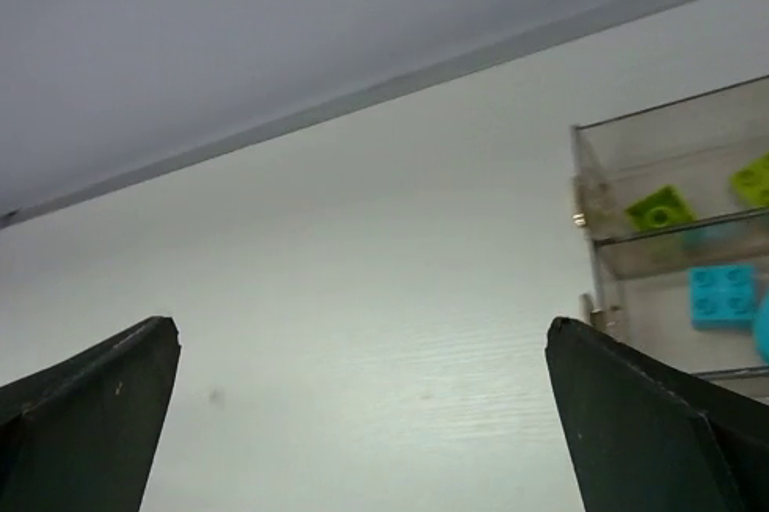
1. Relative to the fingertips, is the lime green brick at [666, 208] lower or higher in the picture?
higher
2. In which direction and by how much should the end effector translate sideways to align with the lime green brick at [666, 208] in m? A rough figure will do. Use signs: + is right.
0.18
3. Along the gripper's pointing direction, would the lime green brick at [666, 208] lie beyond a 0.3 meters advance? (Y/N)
N
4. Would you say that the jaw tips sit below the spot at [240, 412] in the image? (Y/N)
N
